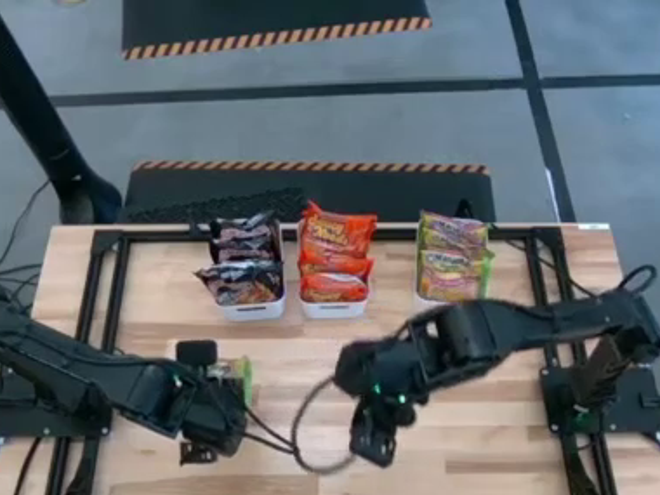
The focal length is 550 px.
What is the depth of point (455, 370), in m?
0.570
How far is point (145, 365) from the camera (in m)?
0.664
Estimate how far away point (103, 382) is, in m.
0.648
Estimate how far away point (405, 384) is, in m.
0.604
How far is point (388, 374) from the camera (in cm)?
58.0
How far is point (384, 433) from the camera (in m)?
0.668
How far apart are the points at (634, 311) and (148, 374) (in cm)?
56.0
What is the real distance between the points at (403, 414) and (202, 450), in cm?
31.4
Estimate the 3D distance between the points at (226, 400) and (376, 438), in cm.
24.2
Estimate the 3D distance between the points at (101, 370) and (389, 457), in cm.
35.6
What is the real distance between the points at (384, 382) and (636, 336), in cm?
30.1
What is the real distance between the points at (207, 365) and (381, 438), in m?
0.298
